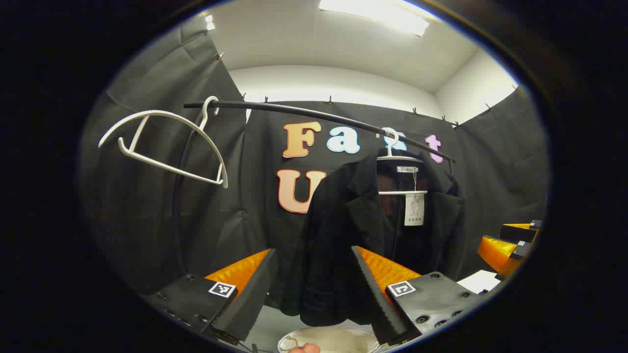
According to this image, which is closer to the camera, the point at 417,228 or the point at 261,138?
the point at 417,228

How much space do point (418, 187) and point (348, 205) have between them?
0.18m

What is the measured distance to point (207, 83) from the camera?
1.784 feet

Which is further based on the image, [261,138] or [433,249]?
[261,138]

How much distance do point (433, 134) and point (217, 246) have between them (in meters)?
1.84

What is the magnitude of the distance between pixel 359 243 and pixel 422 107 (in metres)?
2.35

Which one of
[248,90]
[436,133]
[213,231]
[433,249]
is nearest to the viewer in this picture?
[433,249]

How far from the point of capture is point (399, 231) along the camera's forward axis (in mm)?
323

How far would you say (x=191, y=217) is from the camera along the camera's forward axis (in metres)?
0.60

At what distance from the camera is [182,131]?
19.35 inches

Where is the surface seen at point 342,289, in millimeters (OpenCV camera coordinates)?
(78, 335, 311)

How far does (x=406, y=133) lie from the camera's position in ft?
3.53

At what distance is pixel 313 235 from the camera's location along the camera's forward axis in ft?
1.24

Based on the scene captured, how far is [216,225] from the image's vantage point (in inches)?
31.29

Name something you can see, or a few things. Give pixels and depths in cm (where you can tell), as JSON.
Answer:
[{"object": "empty white hanger", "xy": [161, 142]}, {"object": "black jacket", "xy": [333, 221], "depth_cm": 36.2}, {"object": "black rail", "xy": [314, 114], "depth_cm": 33.6}]

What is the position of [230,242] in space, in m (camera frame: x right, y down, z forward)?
(-0.543, 0.484, 0.847)

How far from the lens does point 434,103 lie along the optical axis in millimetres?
1633

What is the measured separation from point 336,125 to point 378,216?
98.1 cm
